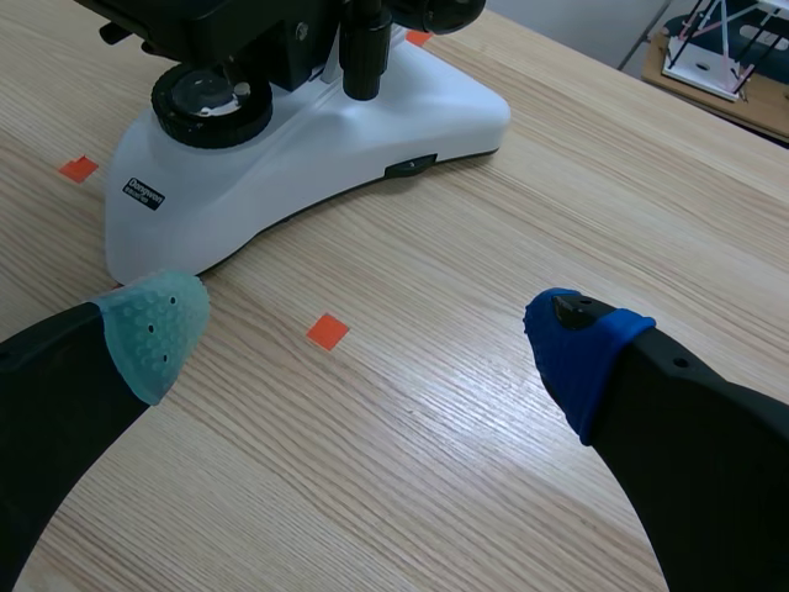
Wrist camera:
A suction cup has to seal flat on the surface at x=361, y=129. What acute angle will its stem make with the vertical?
around 40°

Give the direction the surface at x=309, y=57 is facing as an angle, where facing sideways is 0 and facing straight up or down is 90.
around 15°

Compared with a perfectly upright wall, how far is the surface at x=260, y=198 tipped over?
around 7°

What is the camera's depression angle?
around 61°

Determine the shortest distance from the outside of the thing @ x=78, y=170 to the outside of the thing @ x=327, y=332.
around 20 cm

